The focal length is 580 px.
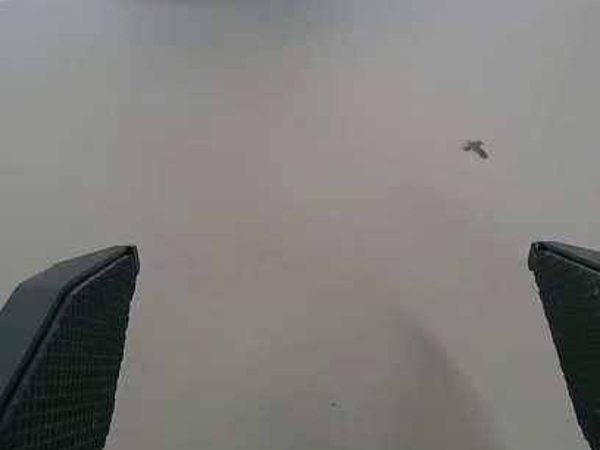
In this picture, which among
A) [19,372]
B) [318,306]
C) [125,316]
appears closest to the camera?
[19,372]

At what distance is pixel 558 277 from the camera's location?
0.097 meters

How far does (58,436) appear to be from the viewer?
0.225 ft

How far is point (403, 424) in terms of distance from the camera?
11.5 cm

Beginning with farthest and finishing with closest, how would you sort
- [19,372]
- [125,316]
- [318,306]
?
1. [318,306]
2. [125,316]
3. [19,372]

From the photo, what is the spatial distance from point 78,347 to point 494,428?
3.22 inches

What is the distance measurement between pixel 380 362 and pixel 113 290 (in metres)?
0.060

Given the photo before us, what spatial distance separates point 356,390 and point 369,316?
0.72 inches

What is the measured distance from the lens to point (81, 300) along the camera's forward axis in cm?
7.7

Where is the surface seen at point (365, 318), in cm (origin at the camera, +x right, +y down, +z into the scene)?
(1.5, 2.1, 13.1)

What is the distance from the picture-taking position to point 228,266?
139 mm

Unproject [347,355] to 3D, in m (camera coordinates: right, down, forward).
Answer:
(0.010, 0.028, 0.125)

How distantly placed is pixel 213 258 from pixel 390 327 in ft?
0.146

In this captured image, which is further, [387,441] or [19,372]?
[387,441]

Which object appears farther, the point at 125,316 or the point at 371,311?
the point at 371,311

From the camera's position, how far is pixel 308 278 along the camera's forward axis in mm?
138

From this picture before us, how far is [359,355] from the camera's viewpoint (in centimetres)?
12.6

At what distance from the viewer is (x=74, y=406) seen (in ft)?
0.240

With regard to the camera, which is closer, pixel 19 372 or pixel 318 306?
pixel 19 372

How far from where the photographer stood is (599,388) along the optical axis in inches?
3.28

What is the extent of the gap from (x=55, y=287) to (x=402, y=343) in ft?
0.255

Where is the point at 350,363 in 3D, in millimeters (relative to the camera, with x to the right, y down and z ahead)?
(11, 29, 124)

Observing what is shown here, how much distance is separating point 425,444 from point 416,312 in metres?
0.030
